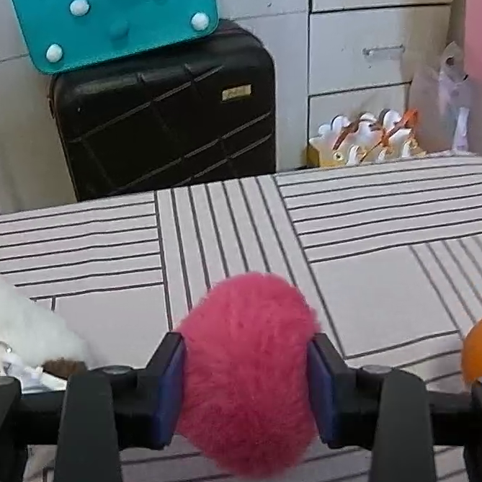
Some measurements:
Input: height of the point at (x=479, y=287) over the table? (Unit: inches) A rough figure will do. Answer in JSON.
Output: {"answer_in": 0}
